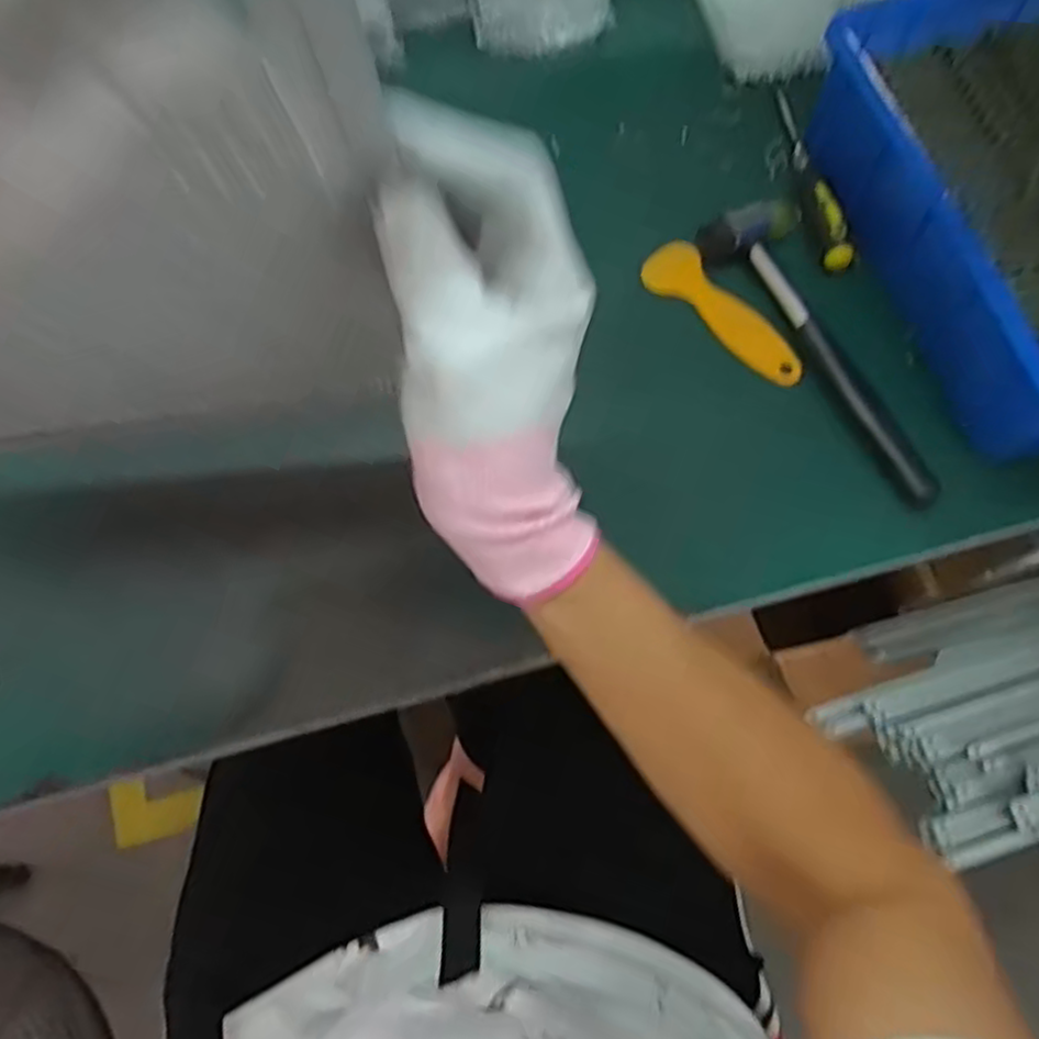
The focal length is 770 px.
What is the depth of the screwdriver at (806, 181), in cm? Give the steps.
Opposite edges: (772, 86), (849, 269)
True size across the view ≈ 13.5 cm
Size in the image = √((849 - 772)² + (269 - 86)²) = 199 px
Distance from the camera = focal length · true size / size in the image = 770 · 13.5 / 199 = 52.2 cm
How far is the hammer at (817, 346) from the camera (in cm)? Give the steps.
Opposite edges: (710, 220), (939, 489)
True size across the view ≈ 22.3 cm
Size in the image = √((939 - 710)² + (489 - 220)²) = 353 px
Distance from the camera = focal length · true size / size in the image = 770 · 22.3 / 353 = 48.6 cm
